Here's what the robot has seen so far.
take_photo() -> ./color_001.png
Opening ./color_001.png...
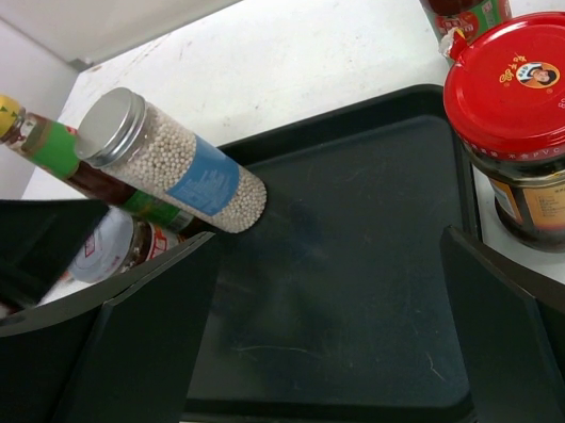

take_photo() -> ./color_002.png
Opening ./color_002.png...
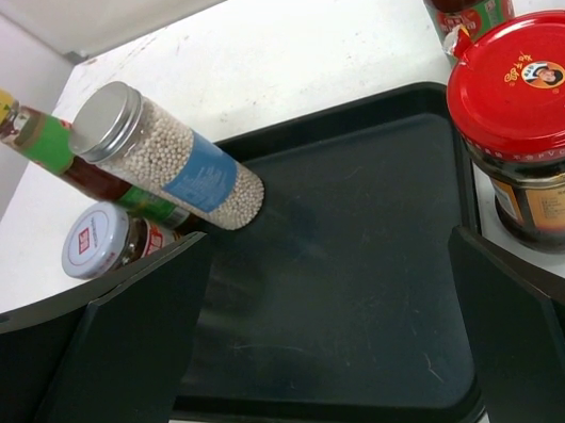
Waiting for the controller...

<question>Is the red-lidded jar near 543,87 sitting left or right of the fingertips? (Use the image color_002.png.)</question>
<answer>right</answer>
